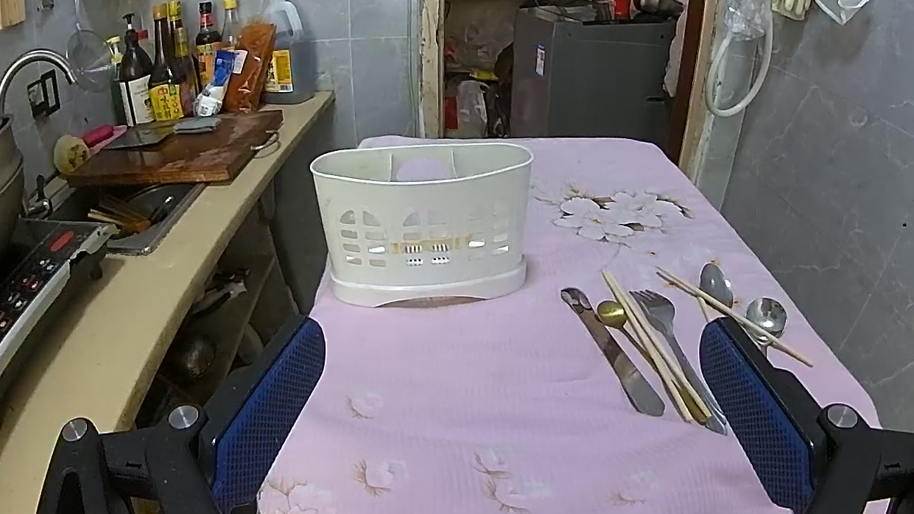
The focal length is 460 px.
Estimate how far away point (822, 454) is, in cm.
5.4
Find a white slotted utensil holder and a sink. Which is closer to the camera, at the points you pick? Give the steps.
White slotted utensil holder: pixel (422, 224), depth ≈ 36.1 cm
Sink: pixel (145, 210), depth ≈ 47.6 cm
Depths: 36.1 < 47.6
Closer: white slotted utensil holder
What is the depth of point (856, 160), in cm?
72.4
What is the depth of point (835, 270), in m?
0.79
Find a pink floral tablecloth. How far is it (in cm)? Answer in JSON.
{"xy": [490, 414], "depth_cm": 29.1}
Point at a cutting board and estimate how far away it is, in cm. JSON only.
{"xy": [180, 149], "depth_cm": 59.2}
